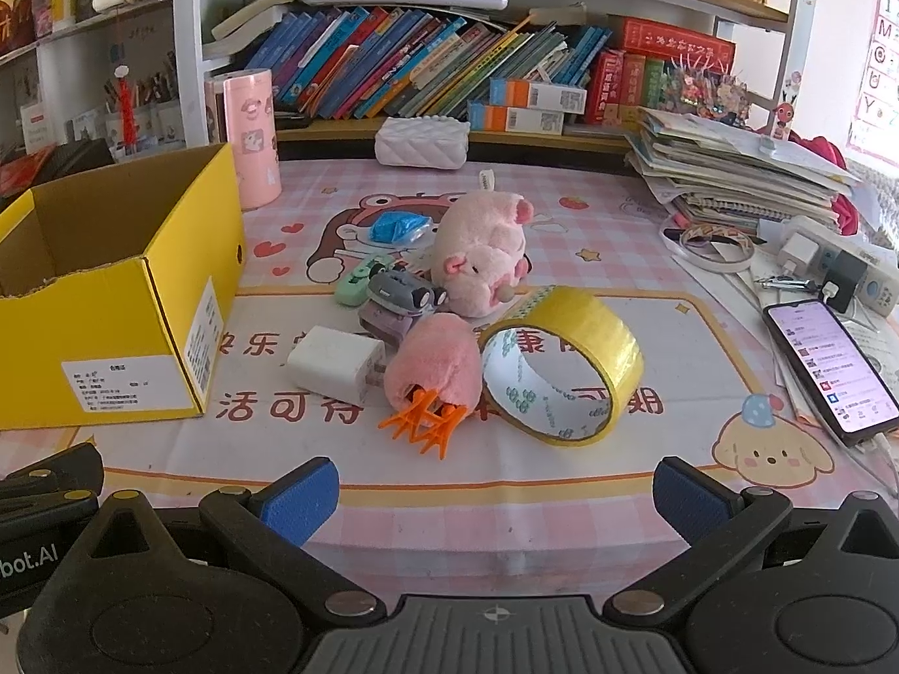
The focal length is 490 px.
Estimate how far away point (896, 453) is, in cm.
28.4
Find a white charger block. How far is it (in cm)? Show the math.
Position in the image: (332, 362)
Edges: (324, 397), (346, 331)
Apparent size = √((346 − 324)² + (397 − 331)²) = 70 px
Physical size ≈ 4.5 cm
Depth = focal length × physical size ÷ apparent size = 490 × 4.5 ÷ 70 = 31.5 cm
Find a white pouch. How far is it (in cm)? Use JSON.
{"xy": [420, 143], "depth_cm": 60.7}
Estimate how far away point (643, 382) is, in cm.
34.0
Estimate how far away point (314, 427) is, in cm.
28.2
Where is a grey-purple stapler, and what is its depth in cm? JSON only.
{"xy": [397, 297], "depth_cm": 31.4}
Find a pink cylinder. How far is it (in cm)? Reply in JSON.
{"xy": [250, 140], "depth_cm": 47.0}
